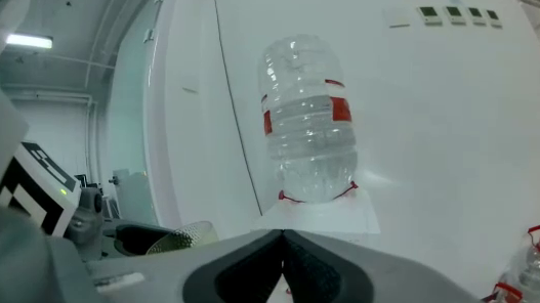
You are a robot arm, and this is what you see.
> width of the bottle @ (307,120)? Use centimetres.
approximately 22.1 cm
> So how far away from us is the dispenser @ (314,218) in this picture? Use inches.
approximately 13.5 in
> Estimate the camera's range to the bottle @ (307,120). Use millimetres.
approximately 339 mm
